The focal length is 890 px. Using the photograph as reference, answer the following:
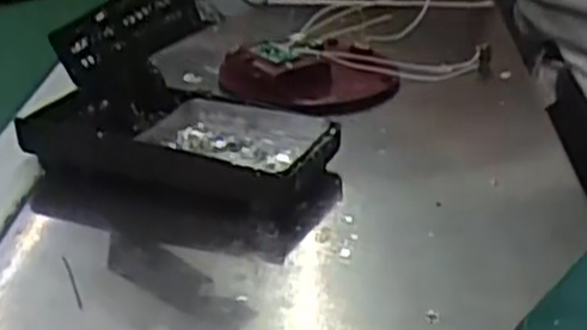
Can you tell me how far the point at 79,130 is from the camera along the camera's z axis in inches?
19.14

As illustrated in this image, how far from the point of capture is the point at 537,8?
103.2 centimetres

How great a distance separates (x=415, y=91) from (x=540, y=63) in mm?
415

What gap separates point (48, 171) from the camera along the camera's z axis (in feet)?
1.66

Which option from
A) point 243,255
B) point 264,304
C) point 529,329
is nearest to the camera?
point 529,329

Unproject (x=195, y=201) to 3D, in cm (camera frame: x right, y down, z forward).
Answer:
(-5.2, 1.9, 47.2)

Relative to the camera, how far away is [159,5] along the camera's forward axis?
18.54 inches

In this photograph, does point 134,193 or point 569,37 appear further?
point 569,37

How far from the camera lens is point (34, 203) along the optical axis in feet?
1.71

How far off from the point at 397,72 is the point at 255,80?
105 millimetres

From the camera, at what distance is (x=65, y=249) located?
425mm

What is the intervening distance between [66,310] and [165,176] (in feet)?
0.36

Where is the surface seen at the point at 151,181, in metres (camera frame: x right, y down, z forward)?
(-0.076, 0.009, 0.476)

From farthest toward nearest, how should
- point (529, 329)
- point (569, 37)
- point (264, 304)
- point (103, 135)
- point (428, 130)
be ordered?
point (569, 37) → point (428, 130) → point (103, 135) → point (264, 304) → point (529, 329)

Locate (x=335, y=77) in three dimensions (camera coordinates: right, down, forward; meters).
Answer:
(0.029, -0.060, 0.609)

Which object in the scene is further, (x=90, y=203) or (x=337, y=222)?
(x=90, y=203)

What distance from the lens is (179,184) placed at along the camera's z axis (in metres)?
0.47

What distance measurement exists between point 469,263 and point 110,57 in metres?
0.23

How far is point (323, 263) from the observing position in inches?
16.43

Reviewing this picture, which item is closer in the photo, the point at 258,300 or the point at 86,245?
the point at 258,300

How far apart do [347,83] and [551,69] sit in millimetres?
494

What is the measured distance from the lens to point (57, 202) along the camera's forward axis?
0.51 metres

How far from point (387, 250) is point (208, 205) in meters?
0.10
